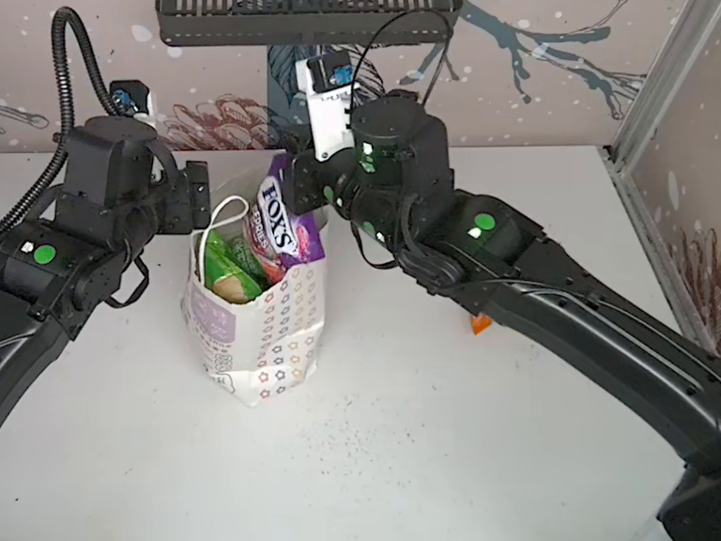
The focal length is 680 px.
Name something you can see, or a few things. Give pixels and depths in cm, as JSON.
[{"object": "black hanging wire basket", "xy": [205, 0], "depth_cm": 95.0}]
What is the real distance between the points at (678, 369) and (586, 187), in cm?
81.6
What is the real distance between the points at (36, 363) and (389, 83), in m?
0.854
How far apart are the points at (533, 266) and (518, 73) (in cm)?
74.2
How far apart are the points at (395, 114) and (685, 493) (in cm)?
33.9
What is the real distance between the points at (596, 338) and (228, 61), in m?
0.791
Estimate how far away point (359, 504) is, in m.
0.845
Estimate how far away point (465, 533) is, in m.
0.832
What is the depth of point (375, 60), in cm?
113.3
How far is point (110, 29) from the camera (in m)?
1.080
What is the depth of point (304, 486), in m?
0.865
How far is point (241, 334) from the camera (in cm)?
79.8
